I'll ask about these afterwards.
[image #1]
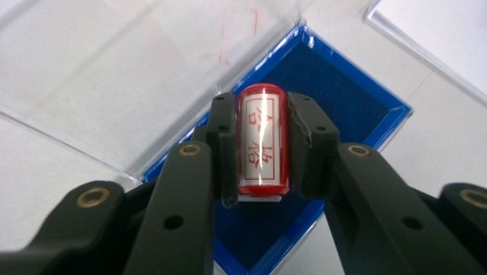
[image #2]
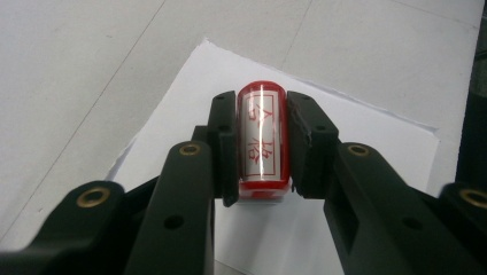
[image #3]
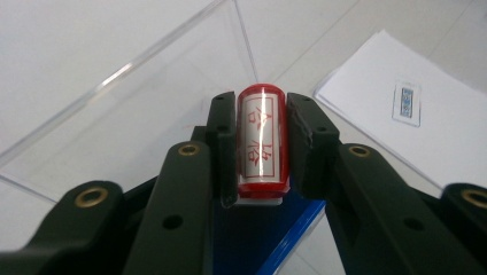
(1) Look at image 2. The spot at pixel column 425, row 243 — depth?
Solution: In camera coordinates, the spot at pixel column 425, row 243 has a depth of 1.9 inches.
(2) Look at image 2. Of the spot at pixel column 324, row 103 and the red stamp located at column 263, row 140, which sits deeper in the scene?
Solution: In terms of distance to the camera, between the spot at pixel column 324, row 103 and the red stamp located at column 263, row 140 the larger belongs to the spot at pixel column 324, row 103.
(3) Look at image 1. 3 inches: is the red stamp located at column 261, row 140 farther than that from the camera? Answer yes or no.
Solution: Yes
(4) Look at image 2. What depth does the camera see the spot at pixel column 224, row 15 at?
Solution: The estimated depth of the spot at pixel column 224, row 15 from the camera is 6.5 inches.
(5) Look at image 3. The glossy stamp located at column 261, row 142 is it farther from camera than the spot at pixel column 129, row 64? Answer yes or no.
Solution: No
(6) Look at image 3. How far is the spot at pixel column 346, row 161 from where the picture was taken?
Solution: Seen from the camera, the spot at pixel column 346, row 161 lies at a depth of 3.0 inches.
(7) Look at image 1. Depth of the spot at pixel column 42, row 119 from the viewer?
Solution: The distance between the lens and the spot at pixel column 42, row 119 is 6.4 inches.
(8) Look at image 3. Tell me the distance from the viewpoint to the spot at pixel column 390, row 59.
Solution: The scene depth at the spot at pixel column 390, row 59 is 9.3 inches.
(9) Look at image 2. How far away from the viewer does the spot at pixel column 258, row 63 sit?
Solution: Seen from the camera, the spot at pixel column 258, row 63 lies at a depth of 6.0 inches.
